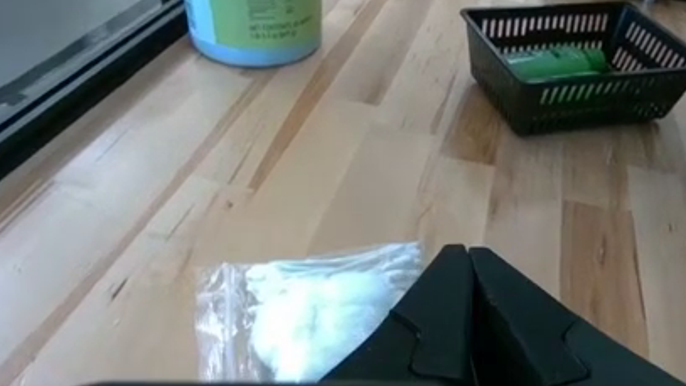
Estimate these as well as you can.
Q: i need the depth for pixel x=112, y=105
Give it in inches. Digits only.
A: 15.8
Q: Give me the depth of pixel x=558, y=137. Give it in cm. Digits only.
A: 37.5
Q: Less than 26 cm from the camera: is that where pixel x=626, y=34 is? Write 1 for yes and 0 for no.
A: 0
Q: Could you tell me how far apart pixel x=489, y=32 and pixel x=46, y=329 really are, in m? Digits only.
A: 0.346
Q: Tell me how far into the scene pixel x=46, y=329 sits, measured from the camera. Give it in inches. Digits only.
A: 10.4
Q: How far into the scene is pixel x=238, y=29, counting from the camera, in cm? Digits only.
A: 42.1
